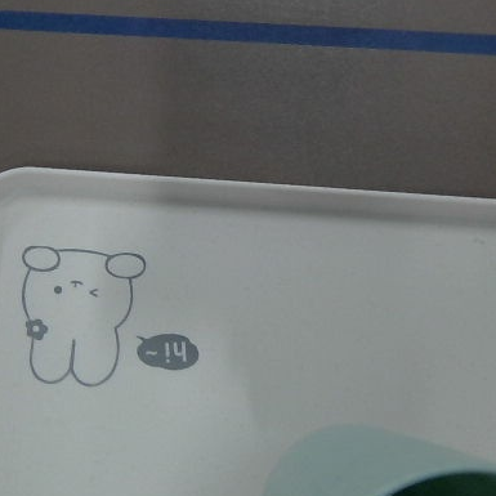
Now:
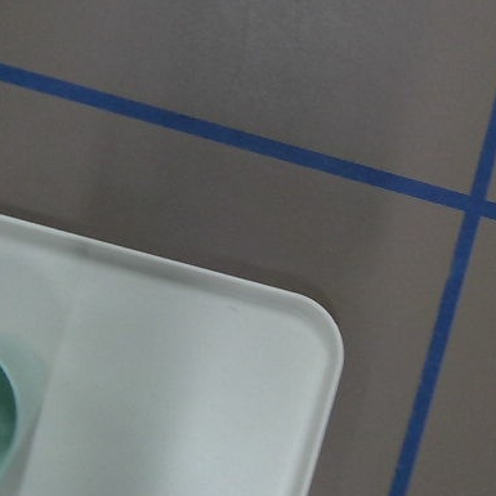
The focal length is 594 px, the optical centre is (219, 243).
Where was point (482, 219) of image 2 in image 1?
out of view
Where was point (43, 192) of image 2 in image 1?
[222, 149]
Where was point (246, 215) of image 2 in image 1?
[467, 126]
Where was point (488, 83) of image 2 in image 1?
out of view
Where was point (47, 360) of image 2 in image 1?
[267, 339]
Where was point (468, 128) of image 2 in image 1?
out of view
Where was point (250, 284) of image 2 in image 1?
[495, 203]
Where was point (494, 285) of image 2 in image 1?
out of view
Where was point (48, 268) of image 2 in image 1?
[247, 233]
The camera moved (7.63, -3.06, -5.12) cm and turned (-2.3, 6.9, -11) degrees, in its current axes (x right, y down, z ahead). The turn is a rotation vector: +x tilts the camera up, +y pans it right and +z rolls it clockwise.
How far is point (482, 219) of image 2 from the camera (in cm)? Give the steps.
Match in image 1: out of view, so can't triangulate
Depth ≈ 35.0 cm
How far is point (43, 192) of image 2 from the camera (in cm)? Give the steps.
Match in image 1: (222, 149)
Lens distortion: small
With the camera's turn undone = (222, 149) rotated by (2.3, -6.9, 11) degrees = (171, 119)
Shift in x = 171 - 43 = 128 px
Pixels from centre = 171 - 219 = -48 px
Depth = (focal length · move right - pixels from centre · move ahead) / shift = (594 · 7.63 - (-48) · (-5.12)) / 128 = (4532.22 - 245.76) / 128 = 4286.46 / 128 = 33.5 cm
